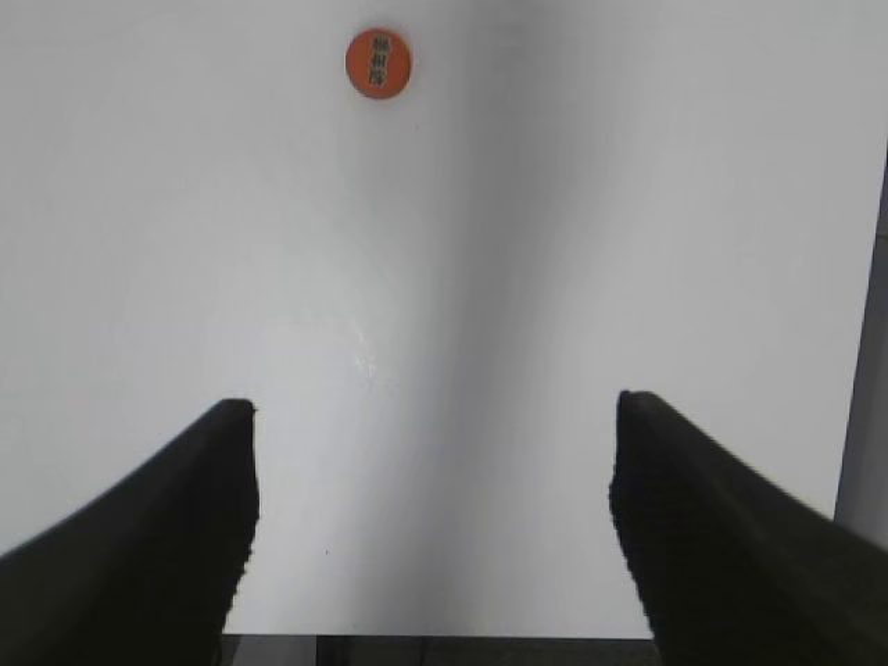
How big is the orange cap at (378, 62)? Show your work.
Real size ≈ 2.8 cm
Opposite edges: (378, 28), (378, 97)
Size in pixels = 97 - 28 = 69 px
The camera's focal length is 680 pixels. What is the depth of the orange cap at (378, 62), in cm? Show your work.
Distance = focal length · real size / size in pixels = 680 · 2.8 / 69 = 27.6 cm
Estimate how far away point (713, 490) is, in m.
0.087
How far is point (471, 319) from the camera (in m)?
0.321
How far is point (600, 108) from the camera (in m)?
0.306
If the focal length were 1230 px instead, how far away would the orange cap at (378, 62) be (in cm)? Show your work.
Distance = focal length · real size / size in pixels = 1230 · 2.8 / 69 = 49.9 cm
